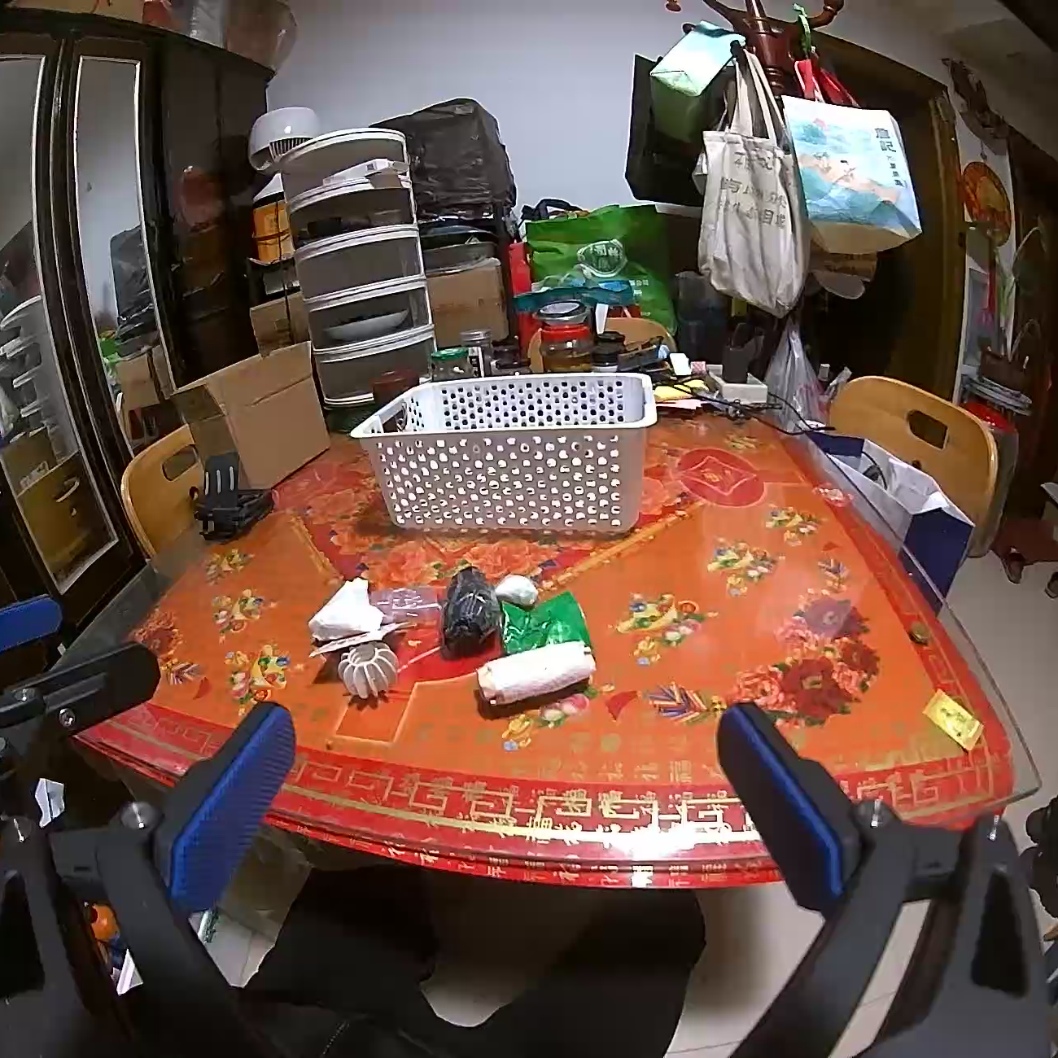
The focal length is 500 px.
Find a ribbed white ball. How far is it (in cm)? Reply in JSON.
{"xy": [367, 666], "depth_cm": 34.1}
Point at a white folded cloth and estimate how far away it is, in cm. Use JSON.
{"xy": [346, 614], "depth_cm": 39.6}
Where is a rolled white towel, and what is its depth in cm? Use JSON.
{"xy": [535, 673], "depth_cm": 32.7}
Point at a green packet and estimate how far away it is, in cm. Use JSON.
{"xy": [542, 623], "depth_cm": 38.7}
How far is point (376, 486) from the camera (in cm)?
68.6
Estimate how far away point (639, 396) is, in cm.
57.9
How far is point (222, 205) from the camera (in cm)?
101.6
